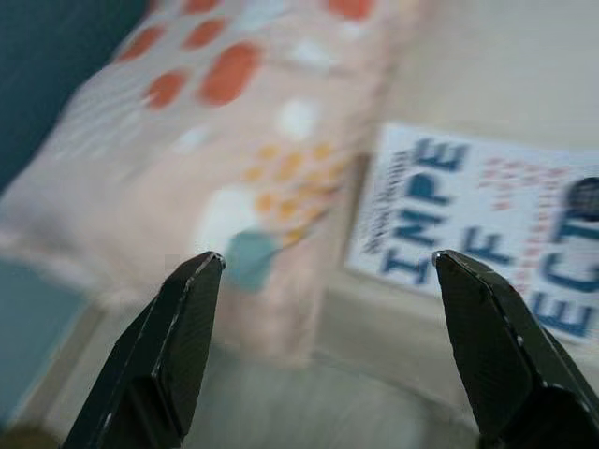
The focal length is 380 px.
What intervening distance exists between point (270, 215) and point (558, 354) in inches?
9.43

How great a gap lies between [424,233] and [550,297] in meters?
0.110

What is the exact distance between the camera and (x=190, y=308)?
0.273 ft

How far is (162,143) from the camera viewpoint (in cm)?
32.7

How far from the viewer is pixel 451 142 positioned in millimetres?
344

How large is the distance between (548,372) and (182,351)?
6.9cm

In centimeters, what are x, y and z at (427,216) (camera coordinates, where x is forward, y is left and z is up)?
(34.5, -11.3, 0.4)

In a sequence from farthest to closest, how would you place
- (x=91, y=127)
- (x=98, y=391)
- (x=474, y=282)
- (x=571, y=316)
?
1. (x=91, y=127)
2. (x=571, y=316)
3. (x=474, y=282)
4. (x=98, y=391)

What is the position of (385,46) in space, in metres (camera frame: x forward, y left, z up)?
(0.342, -0.074, 0.157)

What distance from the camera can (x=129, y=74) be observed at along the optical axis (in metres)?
0.394

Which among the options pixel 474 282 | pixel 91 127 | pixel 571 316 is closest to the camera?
pixel 474 282

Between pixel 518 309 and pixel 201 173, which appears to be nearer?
pixel 518 309

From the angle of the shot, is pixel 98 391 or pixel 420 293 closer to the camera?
pixel 98 391

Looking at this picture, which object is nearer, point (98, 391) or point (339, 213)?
point (98, 391)

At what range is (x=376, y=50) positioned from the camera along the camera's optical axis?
1.112ft

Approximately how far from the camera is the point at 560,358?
0.224 ft

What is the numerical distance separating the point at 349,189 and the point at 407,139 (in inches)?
3.24

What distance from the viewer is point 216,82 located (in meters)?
0.342

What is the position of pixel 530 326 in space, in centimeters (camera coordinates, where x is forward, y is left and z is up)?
(7.4, -4.5, -2.1)

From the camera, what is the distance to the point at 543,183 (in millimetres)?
314

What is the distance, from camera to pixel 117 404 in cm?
6.1

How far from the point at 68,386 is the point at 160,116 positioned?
73.2 cm

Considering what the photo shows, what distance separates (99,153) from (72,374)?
2.192ft
